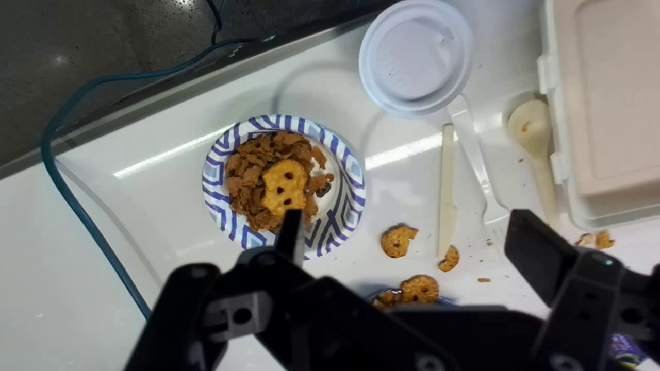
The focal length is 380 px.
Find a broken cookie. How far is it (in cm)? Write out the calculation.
Position in the image: (398, 240)
Opposite edges: (383, 232), (408, 246)
Size in pixels = √((408 − 383)² + (246 − 232)²) = 29 px
Actual size ≈ 3.1 cm
Depth = focal length × actual size ÷ size in pixels = 380 × 3.1 ÷ 29 = 40.6 cm
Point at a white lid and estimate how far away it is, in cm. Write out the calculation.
Position in the image: (415, 62)
Opposite edges: (359, 57), (471, 57)
Size in pixels = 471 − 359 = 112 px
Actual size ≈ 9.1 cm
Depth = focal length × actual size ÷ size in pixels = 380 × 9.1 ÷ 112 = 30.9 cm
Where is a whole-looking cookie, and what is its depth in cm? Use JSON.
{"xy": [420, 290], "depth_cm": 42.4}
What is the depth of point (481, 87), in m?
0.329
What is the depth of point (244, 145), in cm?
34.5
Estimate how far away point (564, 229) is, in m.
0.381
